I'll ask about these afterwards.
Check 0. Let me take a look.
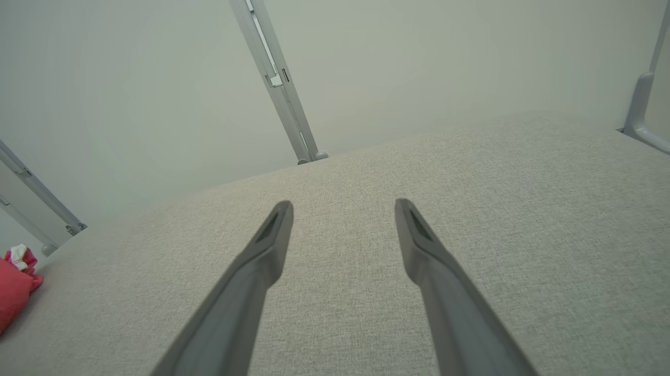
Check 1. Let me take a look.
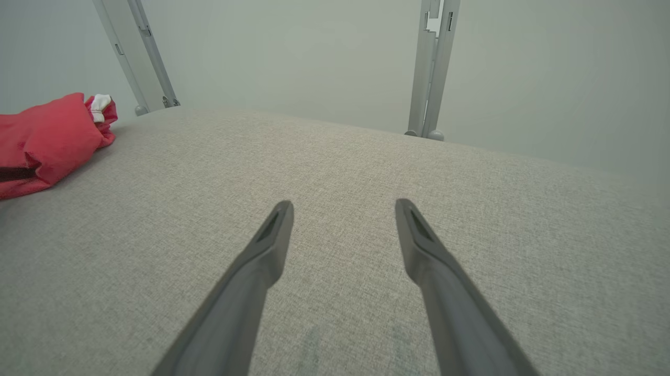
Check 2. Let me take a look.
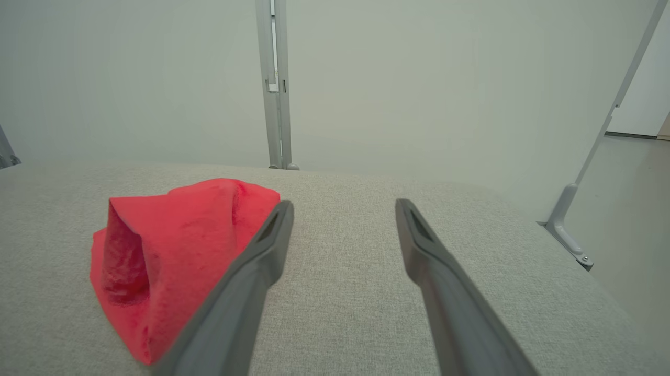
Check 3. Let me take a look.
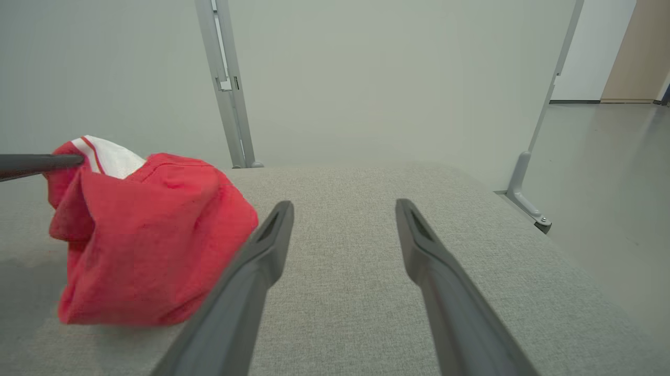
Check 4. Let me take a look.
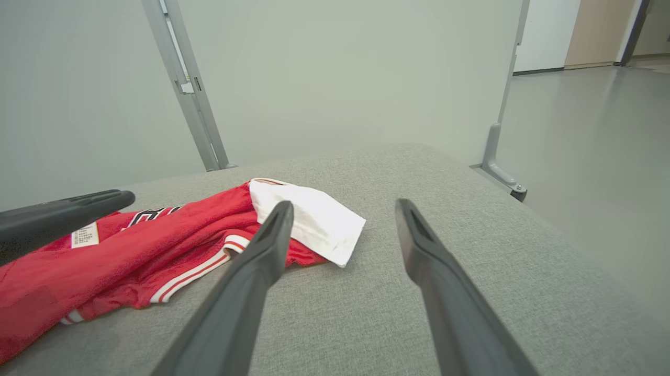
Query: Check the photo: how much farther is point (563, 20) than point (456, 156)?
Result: Approximately 73.5 inches.
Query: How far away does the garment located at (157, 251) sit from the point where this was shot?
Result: Approximately 9.7 inches.
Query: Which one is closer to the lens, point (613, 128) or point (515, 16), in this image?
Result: Point (515, 16).
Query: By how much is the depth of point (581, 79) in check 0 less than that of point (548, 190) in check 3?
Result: 17.2 inches.
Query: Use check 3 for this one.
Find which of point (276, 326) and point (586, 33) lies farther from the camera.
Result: Point (586, 33).
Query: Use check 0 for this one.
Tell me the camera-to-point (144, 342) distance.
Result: Approximately 9.6 inches.
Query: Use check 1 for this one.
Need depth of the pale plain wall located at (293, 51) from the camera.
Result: Approximately 28.3 inches.
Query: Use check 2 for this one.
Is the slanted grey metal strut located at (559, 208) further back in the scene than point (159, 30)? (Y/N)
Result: Y.
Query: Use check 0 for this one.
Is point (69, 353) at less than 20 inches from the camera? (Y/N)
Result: Y.
